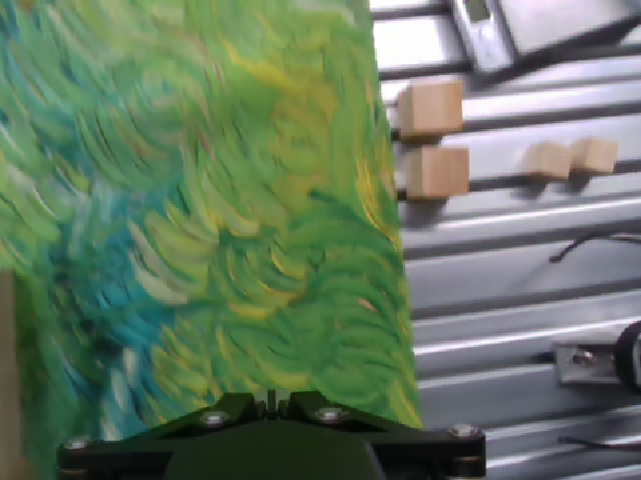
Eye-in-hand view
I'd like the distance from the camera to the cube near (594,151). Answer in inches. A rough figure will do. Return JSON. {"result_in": 15}
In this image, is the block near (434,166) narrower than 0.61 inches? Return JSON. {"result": false}
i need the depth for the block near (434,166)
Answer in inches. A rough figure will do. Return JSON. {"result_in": 14}
